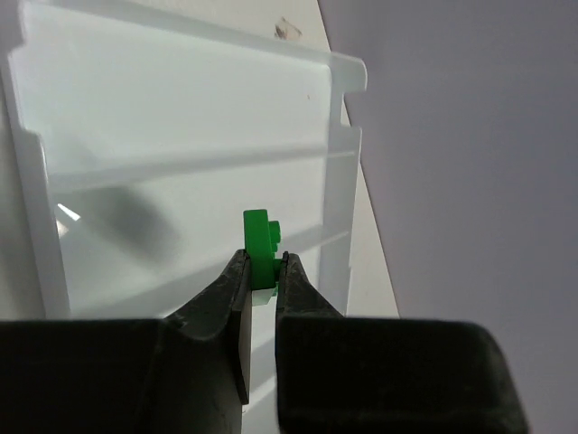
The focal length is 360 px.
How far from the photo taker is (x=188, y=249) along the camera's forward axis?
247 mm

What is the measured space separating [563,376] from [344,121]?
53.4 cm

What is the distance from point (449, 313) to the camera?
1.917ft

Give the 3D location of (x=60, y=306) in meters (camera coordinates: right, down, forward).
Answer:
(-0.119, 0.047, 0.189)

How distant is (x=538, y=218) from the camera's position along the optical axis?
1.154ft

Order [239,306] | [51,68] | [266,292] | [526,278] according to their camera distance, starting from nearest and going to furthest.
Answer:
[239,306] < [266,292] < [51,68] < [526,278]

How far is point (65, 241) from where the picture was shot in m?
0.184

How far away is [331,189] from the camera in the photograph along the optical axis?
14.34 inches

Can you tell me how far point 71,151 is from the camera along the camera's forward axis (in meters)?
0.177

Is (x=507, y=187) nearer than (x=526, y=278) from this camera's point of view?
Yes

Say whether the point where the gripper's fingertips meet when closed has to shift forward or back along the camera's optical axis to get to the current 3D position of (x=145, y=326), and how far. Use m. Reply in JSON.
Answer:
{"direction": "back", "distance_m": 0.115}

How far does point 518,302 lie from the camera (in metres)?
0.467

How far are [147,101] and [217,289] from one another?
14.8 centimetres

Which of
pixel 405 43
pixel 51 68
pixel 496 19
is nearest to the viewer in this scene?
pixel 51 68

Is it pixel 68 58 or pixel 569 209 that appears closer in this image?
pixel 68 58

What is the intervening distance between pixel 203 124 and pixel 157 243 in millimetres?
84

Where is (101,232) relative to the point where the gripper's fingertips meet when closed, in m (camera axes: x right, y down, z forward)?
(-0.096, -0.010, 0.048)

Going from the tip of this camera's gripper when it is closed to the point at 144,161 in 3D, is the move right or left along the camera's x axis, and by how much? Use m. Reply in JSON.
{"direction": "left", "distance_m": 0.076}

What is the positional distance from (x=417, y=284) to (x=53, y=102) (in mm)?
543

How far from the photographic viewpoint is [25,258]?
0.174 metres

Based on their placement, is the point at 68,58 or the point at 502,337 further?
the point at 502,337

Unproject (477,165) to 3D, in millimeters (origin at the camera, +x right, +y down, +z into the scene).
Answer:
(191, -54, 344)

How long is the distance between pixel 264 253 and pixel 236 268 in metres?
0.016

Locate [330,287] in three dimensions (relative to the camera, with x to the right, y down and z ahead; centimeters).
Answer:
(5.3, 7.3, 39.0)

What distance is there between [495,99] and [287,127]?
0.173m

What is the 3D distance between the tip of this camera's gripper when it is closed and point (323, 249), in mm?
242

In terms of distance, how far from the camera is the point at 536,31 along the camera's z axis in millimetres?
241
